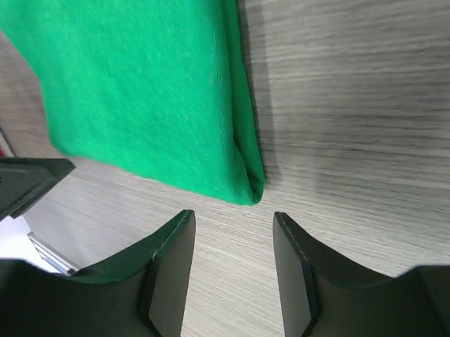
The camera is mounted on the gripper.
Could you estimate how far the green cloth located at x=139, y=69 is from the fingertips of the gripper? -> 0.096 metres.
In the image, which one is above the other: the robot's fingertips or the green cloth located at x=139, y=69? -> The green cloth located at x=139, y=69.
